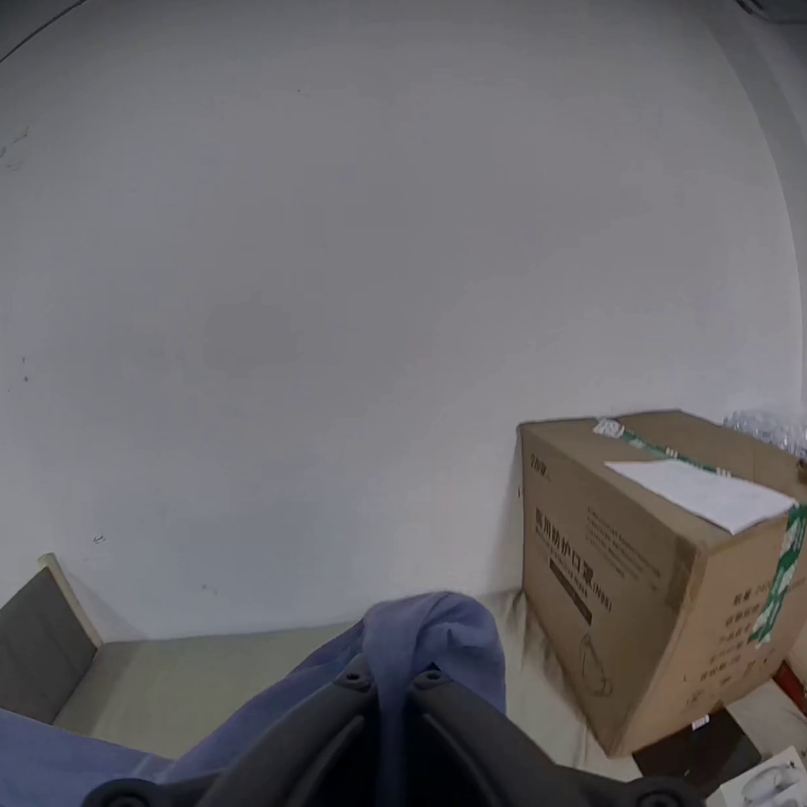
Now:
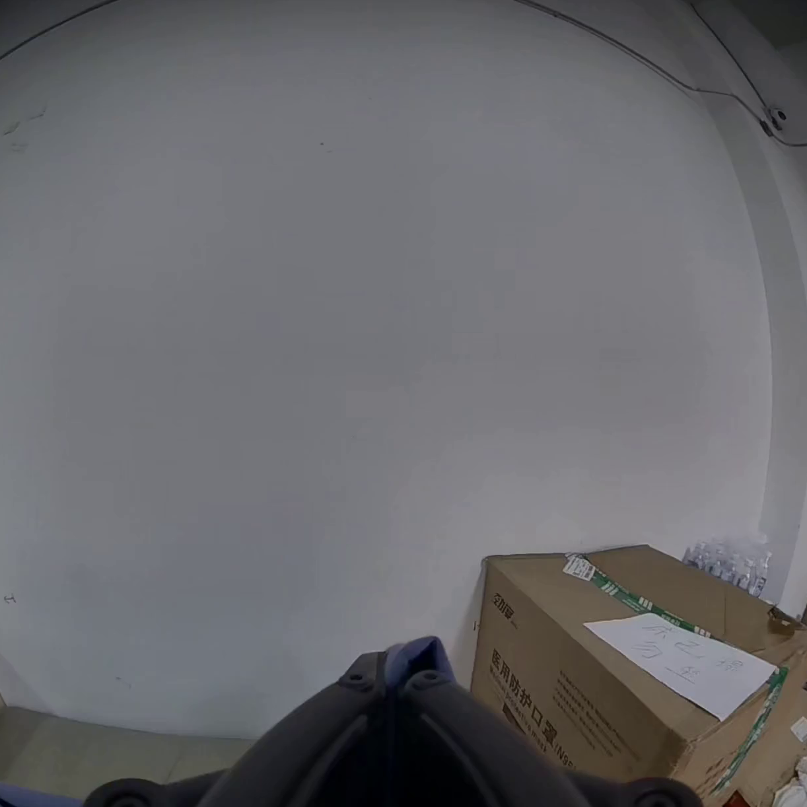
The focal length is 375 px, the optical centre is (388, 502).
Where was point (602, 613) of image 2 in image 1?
[626, 457]
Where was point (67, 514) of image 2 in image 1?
[143, 447]
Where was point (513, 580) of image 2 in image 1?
[542, 437]
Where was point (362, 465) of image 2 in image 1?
[394, 353]
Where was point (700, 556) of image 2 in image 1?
[738, 424]
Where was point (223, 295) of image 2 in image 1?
[247, 235]
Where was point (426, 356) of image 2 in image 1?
[433, 252]
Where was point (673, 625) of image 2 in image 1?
[697, 468]
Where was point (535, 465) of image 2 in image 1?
[551, 336]
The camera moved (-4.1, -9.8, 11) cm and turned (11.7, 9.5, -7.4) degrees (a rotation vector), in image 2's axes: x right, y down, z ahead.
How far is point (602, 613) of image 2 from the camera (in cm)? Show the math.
In image 1: (626, 457)
Lens distortion: too large to triangulate
Depth by eye ≈ 58.4 cm
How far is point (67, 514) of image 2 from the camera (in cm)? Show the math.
In image 1: (143, 447)
Lens distortion: too large to triangulate
Depth by eye ≈ 64.1 cm
